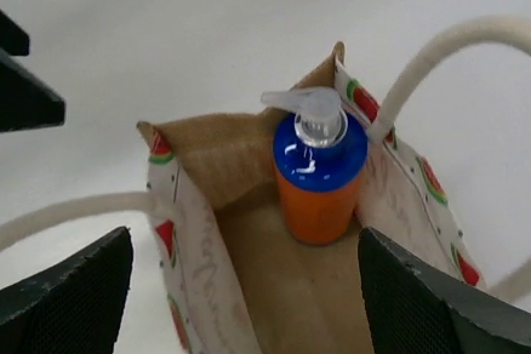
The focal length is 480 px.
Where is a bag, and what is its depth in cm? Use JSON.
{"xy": [268, 306], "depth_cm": 36.8}
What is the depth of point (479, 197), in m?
0.393
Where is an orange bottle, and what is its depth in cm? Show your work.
Location: (319, 146)
Opposite edges: (276, 172), (366, 155)
Apparent span = √((366 − 276)² + (172 − 155)²) = 92 px
Physical span ≈ 5.3 cm
Distance from the camera = focal length × physical span / apparent span = 480 × 5.3 / 92 = 27.7 cm
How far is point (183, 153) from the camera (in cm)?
29.1
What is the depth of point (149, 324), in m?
0.376
